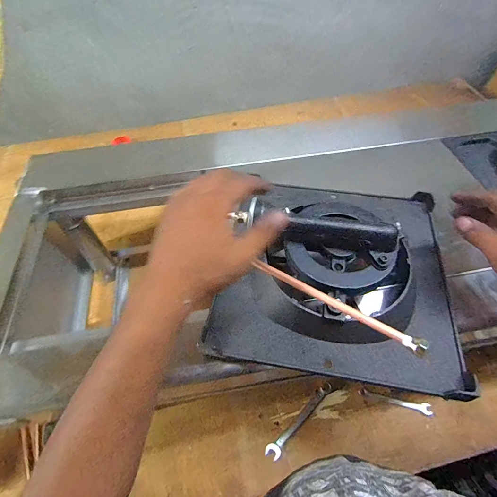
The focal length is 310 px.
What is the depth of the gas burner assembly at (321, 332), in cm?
39.4
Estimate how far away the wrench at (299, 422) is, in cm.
59.9
